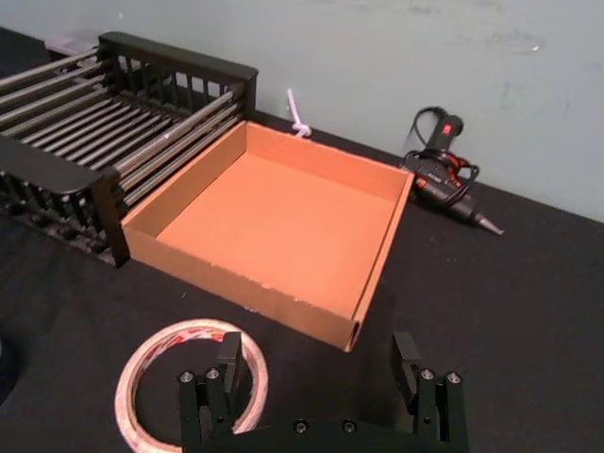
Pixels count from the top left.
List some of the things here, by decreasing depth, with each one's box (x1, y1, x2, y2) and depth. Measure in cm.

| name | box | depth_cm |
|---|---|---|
| black dish rack | [0, 32, 258, 265] | 41.3 |
| cardboard box | [123, 122, 412, 351] | 35.3 |
| tape roll | [114, 319, 268, 453] | 20.6 |

